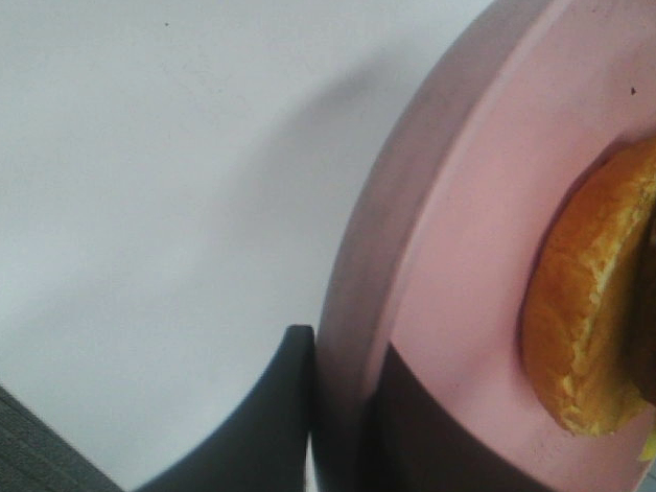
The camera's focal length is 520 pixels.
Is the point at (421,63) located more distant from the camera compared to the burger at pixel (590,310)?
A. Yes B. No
A
